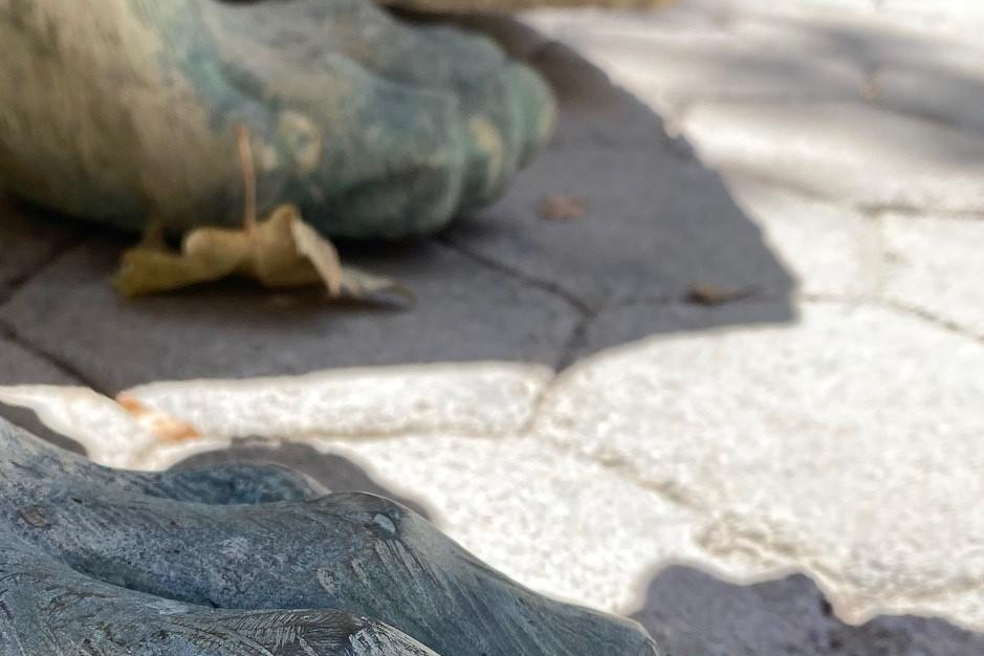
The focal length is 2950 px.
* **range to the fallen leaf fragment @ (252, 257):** 99.1cm.
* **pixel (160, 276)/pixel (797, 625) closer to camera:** Pixel (797, 625).
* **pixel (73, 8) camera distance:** 89.9cm.
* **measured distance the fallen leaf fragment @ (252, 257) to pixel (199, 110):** 6.2cm.
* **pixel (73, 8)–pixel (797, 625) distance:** 29.0cm.
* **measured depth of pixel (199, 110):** 94.8cm.
